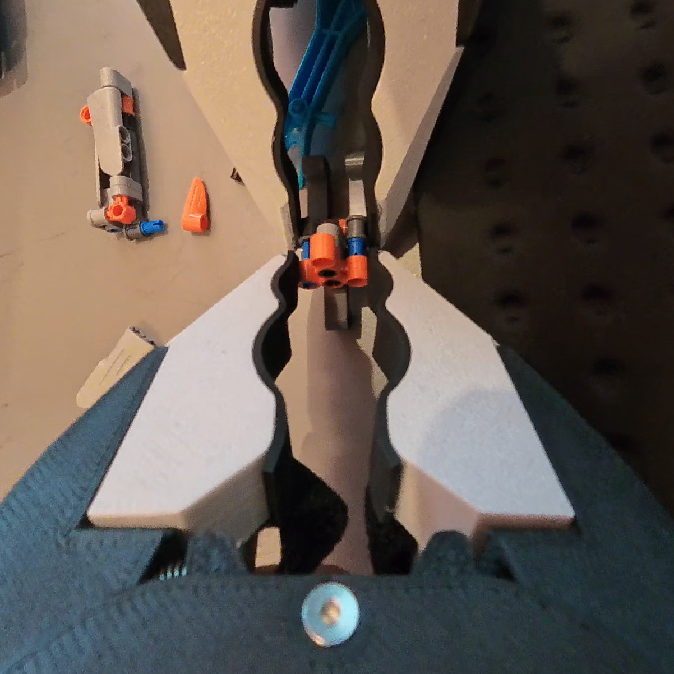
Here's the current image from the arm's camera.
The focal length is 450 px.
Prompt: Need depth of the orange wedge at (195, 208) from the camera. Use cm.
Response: 17.9 cm

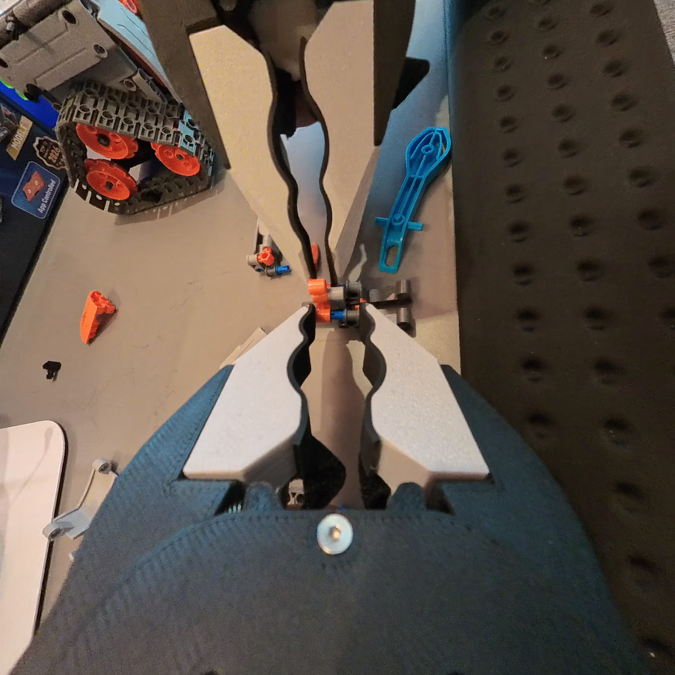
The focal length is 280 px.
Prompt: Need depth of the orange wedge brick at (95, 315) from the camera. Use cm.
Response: 23.0 cm

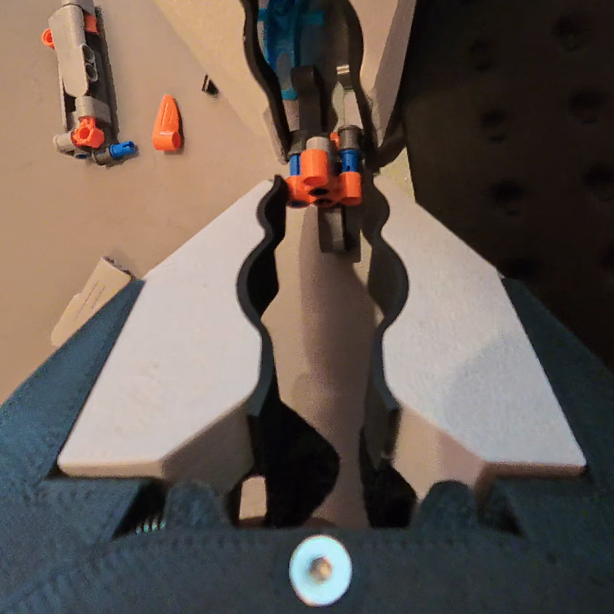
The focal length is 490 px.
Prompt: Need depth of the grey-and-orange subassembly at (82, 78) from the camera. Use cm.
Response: 17.9 cm

